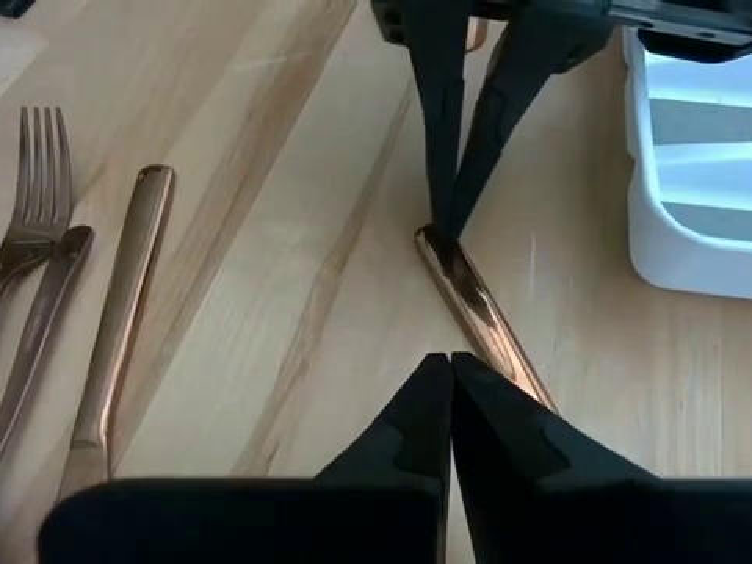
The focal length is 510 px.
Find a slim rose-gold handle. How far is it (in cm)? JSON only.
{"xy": [88, 462], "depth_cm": 16.1}
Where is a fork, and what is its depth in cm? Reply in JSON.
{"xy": [43, 206], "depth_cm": 20.6}
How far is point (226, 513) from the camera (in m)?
0.035
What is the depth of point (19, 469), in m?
0.160
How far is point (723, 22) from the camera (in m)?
0.144
